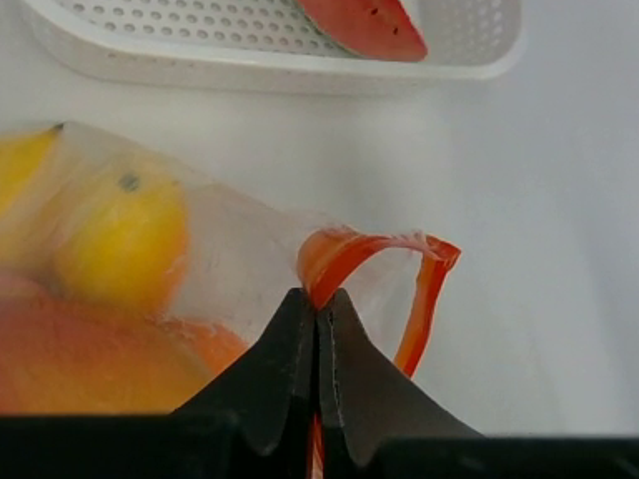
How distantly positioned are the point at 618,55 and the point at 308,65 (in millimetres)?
415

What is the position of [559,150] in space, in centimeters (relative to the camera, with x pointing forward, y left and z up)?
(56.1, -20.8, 7.7)

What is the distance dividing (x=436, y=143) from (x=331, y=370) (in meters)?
0.422

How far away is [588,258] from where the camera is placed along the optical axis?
54.7 centimetres

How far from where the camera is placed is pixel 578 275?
537 mm

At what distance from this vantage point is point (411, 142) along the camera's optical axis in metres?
0.488

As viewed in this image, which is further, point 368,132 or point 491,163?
point 491,163

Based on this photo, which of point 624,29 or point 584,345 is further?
point 624,29

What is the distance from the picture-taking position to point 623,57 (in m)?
0.635

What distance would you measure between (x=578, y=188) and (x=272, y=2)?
305 mm

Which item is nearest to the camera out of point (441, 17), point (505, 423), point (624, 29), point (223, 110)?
point (223, 110)

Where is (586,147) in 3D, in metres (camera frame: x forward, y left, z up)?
(0.578, -0.238, 0.083)

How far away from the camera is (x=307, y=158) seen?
1.450ft

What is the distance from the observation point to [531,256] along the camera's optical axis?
518 millimetres

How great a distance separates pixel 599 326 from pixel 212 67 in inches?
14.89

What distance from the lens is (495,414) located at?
0.468 metres

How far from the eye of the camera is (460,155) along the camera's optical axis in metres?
0.507

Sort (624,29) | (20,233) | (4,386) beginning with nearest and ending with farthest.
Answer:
(4,386)
(20,233)
(624,29)

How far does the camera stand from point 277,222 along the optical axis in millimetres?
417

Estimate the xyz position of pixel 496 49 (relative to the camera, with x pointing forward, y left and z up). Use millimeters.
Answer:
(451, -124, 133)

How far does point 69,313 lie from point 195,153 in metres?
0.154

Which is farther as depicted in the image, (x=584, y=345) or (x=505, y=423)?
(x=584, y=345)

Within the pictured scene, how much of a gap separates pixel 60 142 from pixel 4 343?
12.2cm
